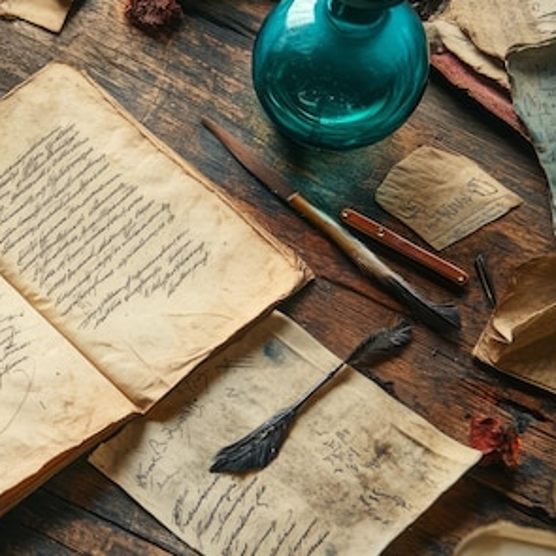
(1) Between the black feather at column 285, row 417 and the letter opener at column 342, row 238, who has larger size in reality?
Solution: letter opener
